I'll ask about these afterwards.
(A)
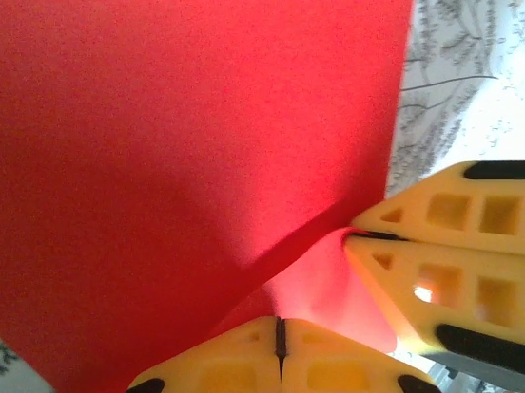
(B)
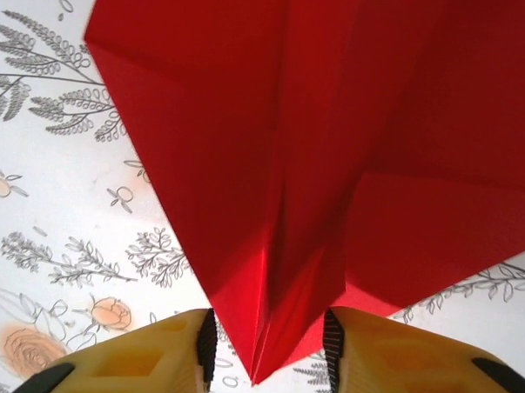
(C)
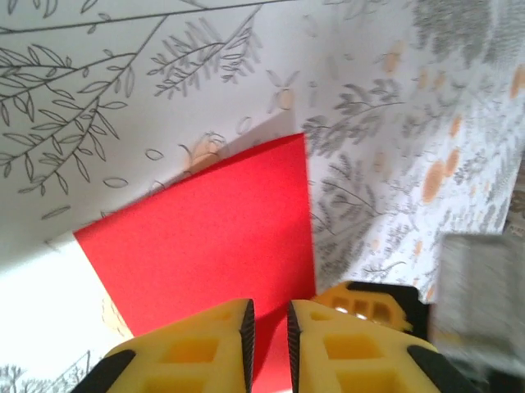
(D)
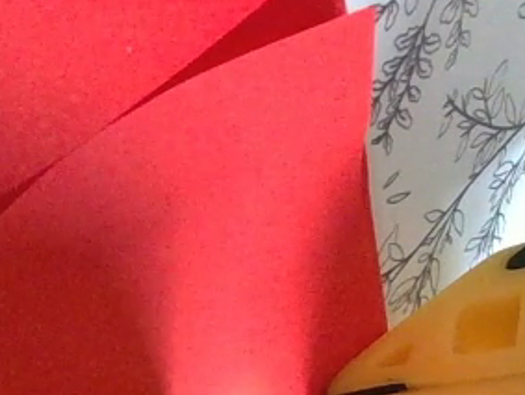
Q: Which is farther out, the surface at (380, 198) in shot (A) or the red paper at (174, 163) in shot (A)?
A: the surface at (380, 198) in shot (A)
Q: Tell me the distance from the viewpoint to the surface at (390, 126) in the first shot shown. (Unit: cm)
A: 10.9 centimeters
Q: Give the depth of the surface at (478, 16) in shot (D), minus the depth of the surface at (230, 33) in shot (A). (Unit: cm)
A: 5.0 centimeters
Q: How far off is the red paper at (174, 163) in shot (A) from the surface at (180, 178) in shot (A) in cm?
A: 0.3 centimeters
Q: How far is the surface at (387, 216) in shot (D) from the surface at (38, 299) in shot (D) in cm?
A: 6.2 centimeters
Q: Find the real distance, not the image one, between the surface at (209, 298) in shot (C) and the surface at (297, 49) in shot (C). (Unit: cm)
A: 11.7 centimeters
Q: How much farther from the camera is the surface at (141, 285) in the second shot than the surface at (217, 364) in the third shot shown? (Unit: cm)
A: 7.4 centimeters
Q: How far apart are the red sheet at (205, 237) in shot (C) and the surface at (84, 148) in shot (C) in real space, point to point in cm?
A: 5.7 centimeters
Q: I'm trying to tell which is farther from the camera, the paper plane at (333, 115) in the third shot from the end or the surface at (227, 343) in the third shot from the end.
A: the surface at (227, 343) in the third shot from the end
